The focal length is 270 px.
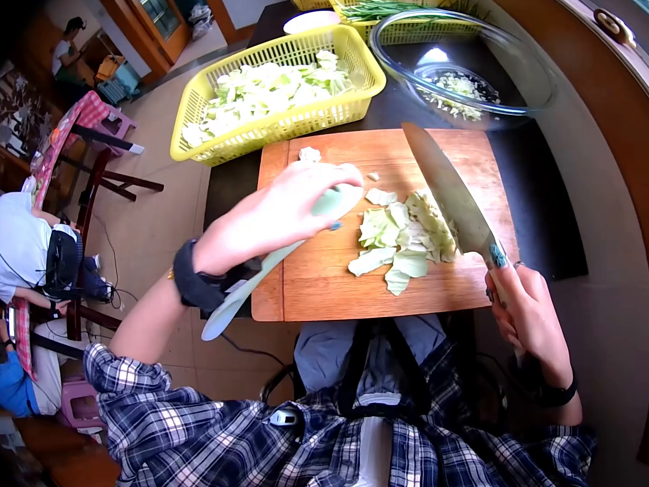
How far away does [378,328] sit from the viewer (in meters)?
0.562

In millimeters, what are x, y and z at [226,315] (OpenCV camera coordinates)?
(-124, 87, 310)

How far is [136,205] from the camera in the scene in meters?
1.474

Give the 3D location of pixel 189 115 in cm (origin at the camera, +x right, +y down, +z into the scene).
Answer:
(-25.3, -23.5, 40.3)

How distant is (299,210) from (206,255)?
0.264 feet

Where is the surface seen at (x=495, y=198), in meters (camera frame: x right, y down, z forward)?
(0.226, -0.065, 0.302)

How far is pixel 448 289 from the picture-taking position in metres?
0.281

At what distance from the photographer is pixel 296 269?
1.064 ft

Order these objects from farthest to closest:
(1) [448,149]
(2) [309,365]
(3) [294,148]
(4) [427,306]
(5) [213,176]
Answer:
(2) [309,365]
(5) [213,176]
(3) [294,148]
(1) [448,149]
(4) [427,306]

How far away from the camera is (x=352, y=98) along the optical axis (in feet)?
1.066

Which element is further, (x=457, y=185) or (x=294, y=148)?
(x=294, y=148)

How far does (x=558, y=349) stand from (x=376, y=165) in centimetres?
31.1

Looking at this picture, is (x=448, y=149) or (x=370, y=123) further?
(x=370, y=123)

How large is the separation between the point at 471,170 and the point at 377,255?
0.187 meters

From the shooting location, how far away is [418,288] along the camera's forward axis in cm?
28.9

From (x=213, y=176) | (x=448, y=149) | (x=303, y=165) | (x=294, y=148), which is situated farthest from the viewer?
(x=213, y=176)

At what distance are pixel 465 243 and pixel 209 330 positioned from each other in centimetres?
32.1

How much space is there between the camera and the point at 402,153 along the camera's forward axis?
0.350m

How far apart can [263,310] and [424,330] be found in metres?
0.376

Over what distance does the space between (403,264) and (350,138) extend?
0.656 ft

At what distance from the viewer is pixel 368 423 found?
1.067ft

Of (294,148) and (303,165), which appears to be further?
(294,148)

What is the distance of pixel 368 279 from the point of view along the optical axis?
0.304 meters
